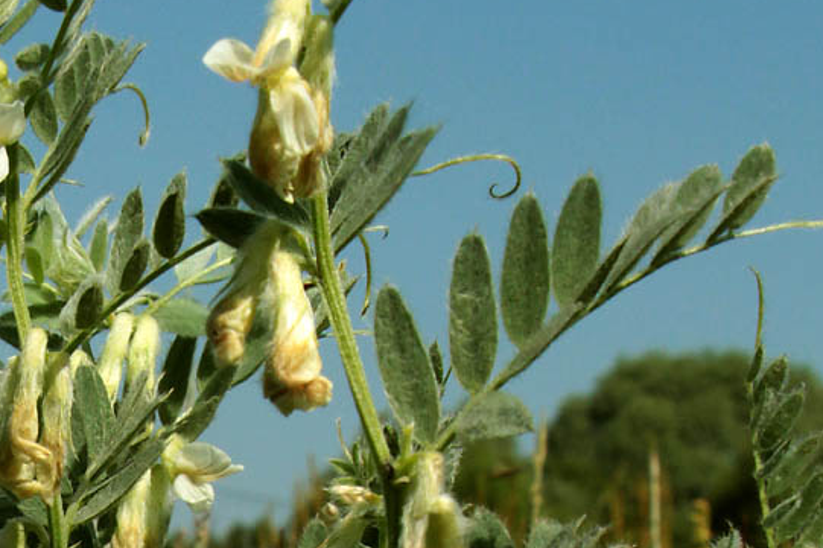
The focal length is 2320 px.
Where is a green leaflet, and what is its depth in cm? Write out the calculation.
Location: (472, 314)
Edges: (472, 233), (473, 390)
Size in pixels = √((473 - 472)² + (390 - 233)²) = 157 px
Real size ≈ 2.0 cm
Depth = focal length × real size / size in pixels = 2320 × 2.0 / 157 = 29.6 cm
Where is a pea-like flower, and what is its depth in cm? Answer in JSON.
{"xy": [280, 95], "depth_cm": 28.8}
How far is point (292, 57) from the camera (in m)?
0.29
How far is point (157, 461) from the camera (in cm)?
32.8
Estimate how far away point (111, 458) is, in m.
0.33
